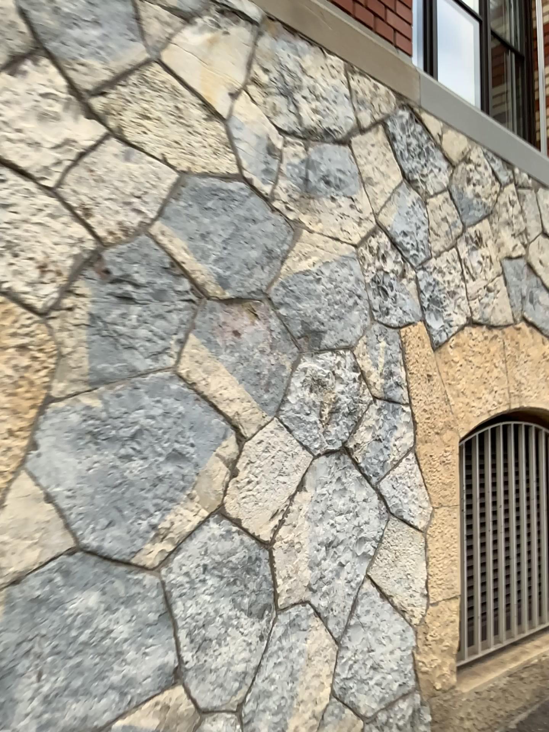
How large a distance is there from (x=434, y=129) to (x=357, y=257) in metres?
0.81

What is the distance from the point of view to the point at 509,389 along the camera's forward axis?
279 cm

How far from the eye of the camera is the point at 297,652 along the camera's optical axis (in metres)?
1.83

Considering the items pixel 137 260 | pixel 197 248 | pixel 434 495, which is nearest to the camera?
pixel 137 260

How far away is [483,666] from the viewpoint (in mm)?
2582

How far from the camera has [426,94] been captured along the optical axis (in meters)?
2.58

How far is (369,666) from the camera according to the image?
2.06 meters

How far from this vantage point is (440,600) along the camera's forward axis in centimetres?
240

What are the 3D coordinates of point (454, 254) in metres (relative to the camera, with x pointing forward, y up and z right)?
(2.62, 0.44, 0.78)

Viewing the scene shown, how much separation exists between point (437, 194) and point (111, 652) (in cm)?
206

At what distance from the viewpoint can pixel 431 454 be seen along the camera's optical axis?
2408 mm

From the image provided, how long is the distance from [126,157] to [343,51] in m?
1.03

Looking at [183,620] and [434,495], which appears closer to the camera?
[183,620]

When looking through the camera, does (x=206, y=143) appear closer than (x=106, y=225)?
No

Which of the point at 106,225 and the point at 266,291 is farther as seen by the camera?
the point at 266,291

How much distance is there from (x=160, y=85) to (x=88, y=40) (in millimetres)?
212

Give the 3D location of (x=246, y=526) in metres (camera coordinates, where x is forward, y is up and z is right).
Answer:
(1.74, -0.48, -0.08)

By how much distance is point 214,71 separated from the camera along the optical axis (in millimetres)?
1763

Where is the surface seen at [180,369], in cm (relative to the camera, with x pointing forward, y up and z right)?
(163, -3, -25)

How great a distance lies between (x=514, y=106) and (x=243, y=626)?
376 centimetres

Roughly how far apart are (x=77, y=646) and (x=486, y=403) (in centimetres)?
196

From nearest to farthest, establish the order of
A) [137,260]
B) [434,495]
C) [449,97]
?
[137,260], [434,495], [449,97]

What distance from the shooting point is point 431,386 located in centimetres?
244
